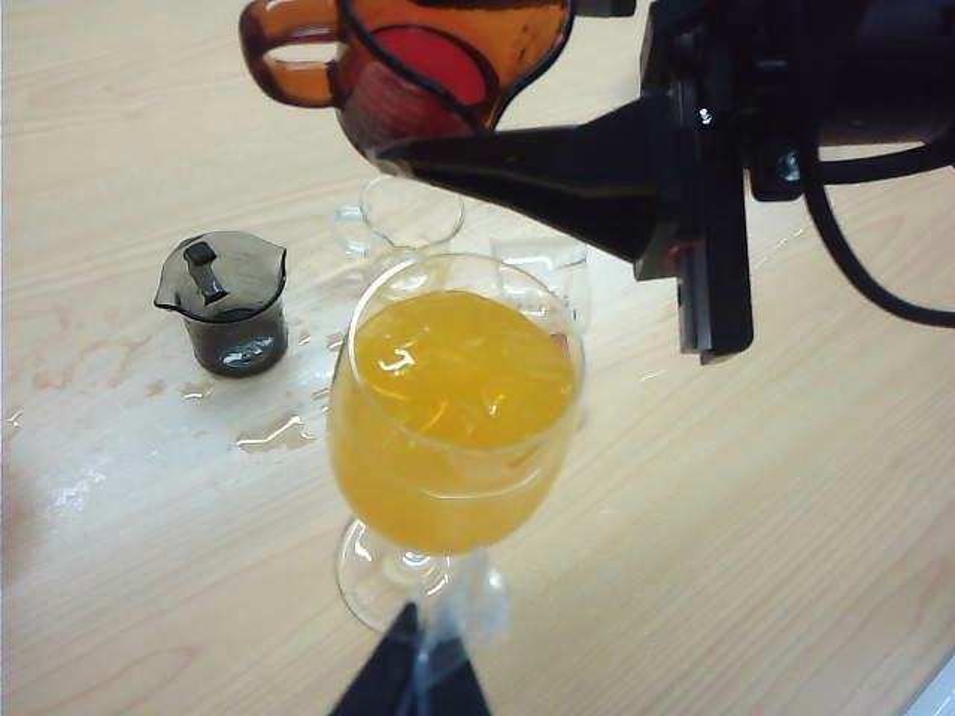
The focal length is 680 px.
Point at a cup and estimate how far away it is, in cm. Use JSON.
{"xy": [423, 67], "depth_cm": 18.0}
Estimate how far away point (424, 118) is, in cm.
18.0
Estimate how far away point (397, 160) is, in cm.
18.6
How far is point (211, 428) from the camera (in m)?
0.365
